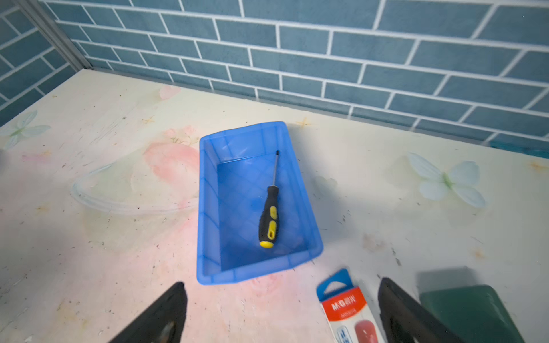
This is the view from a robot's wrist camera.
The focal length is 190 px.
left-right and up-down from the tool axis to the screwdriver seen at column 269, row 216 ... Left: 0.01 meters, then down: 0.08 meters
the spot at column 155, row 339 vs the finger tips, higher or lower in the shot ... Lower
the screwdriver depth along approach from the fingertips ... 0.15 meters
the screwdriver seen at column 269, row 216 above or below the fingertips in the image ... Above
